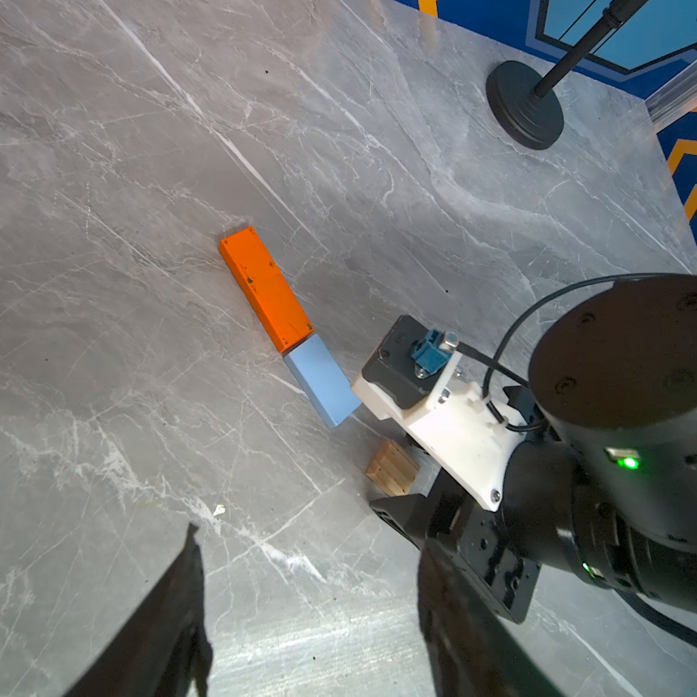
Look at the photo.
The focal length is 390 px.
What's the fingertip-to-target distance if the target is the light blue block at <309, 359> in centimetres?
19.5
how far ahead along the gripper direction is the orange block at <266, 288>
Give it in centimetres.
21.2
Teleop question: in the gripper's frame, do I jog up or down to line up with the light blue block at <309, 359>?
down
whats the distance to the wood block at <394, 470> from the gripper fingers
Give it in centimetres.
20.5
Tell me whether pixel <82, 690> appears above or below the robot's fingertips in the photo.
below
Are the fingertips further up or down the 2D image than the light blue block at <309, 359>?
down
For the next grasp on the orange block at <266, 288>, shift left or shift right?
left
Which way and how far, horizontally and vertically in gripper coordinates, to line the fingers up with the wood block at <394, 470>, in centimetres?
5.8 to the right, 12.1 down
